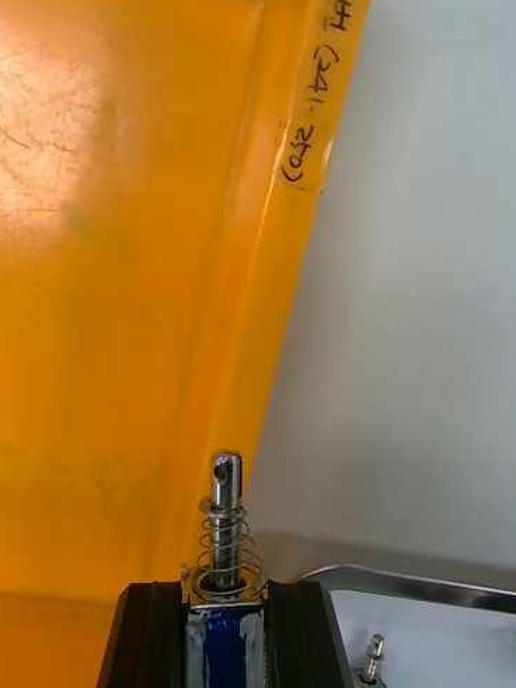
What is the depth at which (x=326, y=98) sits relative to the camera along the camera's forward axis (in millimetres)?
155

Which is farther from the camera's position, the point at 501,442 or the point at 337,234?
the point at 501,442

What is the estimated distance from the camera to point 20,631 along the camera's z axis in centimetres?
22.6

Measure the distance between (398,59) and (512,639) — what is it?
0.960 feet

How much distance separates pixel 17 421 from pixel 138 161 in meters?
0.117

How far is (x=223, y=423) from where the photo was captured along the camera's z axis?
6.79 inches

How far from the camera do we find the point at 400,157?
0.232 metres

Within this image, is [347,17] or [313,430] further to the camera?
[313,430]

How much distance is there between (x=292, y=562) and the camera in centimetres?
26.4

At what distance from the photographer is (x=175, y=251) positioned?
22.2cm

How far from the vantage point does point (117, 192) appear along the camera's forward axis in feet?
0.699

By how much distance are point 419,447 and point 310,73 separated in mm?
178

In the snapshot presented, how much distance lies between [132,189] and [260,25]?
0.260 feet

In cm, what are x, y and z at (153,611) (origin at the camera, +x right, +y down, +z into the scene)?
(-1.8, 4.5, 9.2)

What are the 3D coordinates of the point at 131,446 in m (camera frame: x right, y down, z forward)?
(-0.055, 0.044, 0.237)

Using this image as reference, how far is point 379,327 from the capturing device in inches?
9.72

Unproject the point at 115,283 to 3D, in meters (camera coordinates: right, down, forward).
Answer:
(-0.058, -0.024, 0.221)

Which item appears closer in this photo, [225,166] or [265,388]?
[265,388]

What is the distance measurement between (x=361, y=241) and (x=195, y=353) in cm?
8.5

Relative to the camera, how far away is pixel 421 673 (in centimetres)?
29.2

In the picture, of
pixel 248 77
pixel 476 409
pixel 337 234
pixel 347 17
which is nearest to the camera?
pixel 347 17

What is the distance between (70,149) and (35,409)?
0.349ft

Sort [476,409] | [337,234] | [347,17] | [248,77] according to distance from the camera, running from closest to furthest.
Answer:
[347,17], [248,77], [337,234], [476,409]
